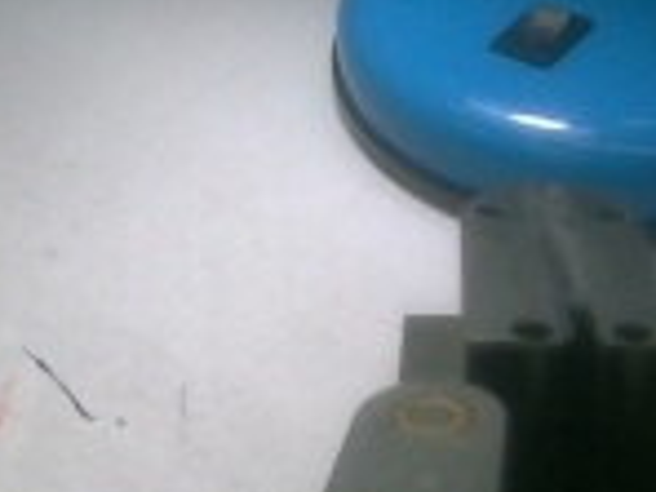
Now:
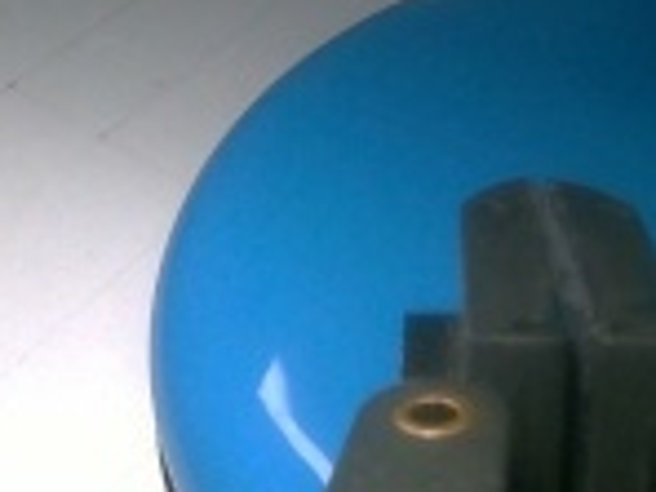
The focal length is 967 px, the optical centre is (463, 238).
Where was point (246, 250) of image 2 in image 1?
out of view
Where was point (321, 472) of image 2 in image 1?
[441, 62]
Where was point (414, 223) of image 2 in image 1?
out of view
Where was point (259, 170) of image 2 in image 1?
out of view
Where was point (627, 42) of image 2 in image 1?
out of view
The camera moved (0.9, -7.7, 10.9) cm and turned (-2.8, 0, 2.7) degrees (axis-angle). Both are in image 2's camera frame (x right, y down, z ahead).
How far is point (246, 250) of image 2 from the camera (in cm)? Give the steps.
Match in image 1: out of view, so can't triangulate
Depth ≈ 13.0 cm
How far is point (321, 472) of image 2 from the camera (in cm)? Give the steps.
Match in image 1: (441, 62)
Lens distortion: small
With the camera's turn undone = (441, 62) rotated by (2.8, 0, -2.7) degrees = (431, 14)
Shift in y = 14 − 472 = -458 px
Pixels from centre = 14 − 238 = -224 px
Depth = (focal length × move down − pixels from centre × move ahead) ÷ shift = (967 × (-7.7) − (-224) × 10.9) ÷ (-458) = (-7445.9 − (-2441.6)) ÷ (-458) = -5004.3 ÷ (-458) = 10.9 cm
